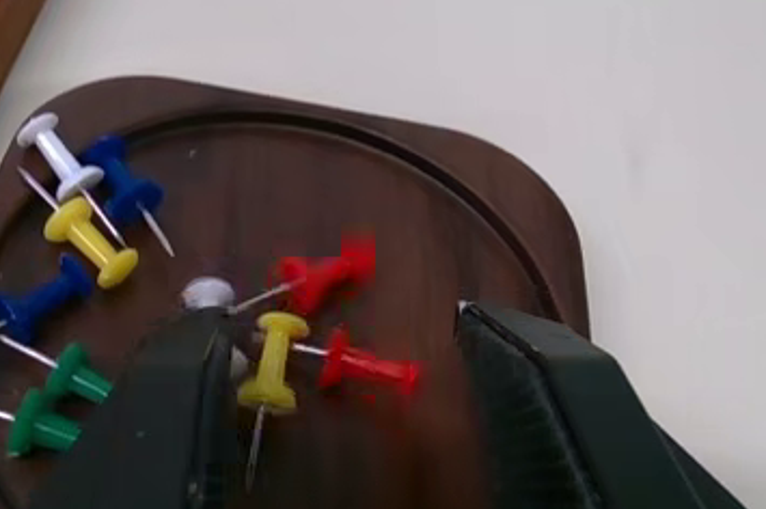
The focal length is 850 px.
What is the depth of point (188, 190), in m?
0.14
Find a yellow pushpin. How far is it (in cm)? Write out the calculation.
Location: (72, 225)
Edge pixels: (56, 210), (123, 277)
Span in pixels = √((123 - 56)² + (277 - 210)²) = 95 px
Real span ≈ 1.4 cm
Depth = focal length · real span / span in pixels = 850 · 1.4 / 95 = 12.5 cm
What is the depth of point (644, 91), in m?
0.18
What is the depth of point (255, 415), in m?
0.12
